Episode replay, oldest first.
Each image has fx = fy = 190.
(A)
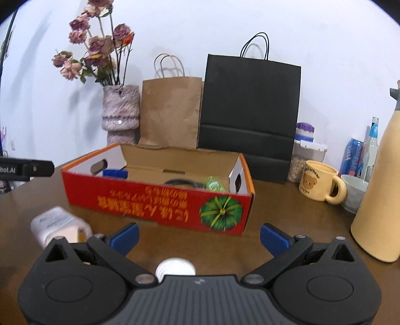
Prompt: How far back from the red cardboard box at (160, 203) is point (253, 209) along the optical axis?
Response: My estimate is 8.6 cm.

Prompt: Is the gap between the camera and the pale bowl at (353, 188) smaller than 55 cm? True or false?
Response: true

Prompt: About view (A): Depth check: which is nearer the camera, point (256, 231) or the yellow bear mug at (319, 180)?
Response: Going with point (256, 231).

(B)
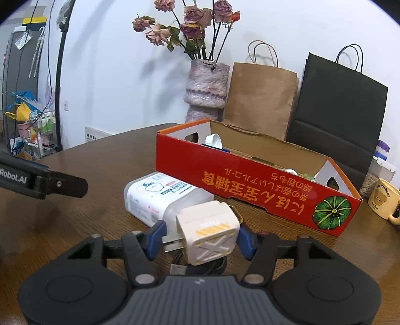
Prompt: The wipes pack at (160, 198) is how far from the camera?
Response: Maybe 17.8 cm.

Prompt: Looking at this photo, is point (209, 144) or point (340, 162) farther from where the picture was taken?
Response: Point (340, 162) is farther.

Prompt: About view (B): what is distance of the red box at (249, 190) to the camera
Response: It's 25.5 cm away.

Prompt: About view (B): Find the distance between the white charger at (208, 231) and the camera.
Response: The white charger at (208, 231) sits about 11.7 cm away.

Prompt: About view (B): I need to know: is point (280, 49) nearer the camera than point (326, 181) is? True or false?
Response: false

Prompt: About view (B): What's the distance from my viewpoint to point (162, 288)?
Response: 5.1 cm.

